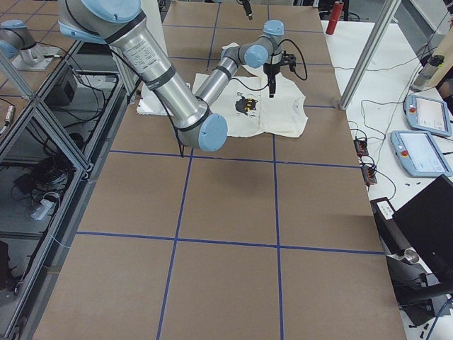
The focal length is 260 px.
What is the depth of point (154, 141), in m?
1.309
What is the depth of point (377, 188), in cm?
127.7
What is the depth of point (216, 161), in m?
1.234
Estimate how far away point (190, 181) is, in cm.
117.4
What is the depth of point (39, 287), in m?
1.713
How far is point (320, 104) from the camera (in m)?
1.469
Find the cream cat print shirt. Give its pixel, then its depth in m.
(247, 107), 1.452 m
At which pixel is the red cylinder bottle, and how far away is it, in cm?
(336, 12), 195.8 cm
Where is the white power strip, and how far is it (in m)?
(40, 213), 1.846 m
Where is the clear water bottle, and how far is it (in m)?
(427, 71), 1.627 m
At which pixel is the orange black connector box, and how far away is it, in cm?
(362, 148), 137.7 cm
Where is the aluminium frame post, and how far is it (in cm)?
(388, 11), 102.1 cm
